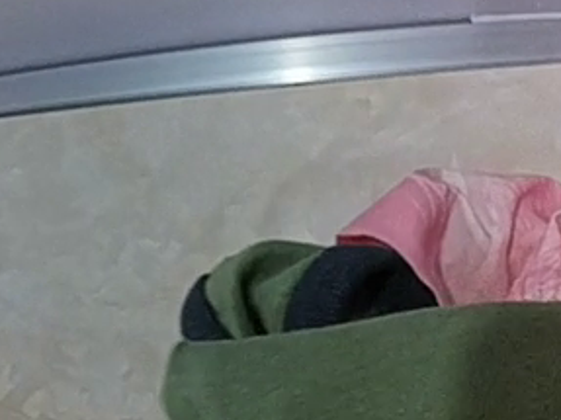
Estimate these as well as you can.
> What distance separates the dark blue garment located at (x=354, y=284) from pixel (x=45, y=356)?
149 millimeters.
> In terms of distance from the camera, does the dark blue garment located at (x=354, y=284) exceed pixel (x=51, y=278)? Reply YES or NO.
NO.
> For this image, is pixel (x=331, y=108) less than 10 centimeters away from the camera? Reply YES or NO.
NO.
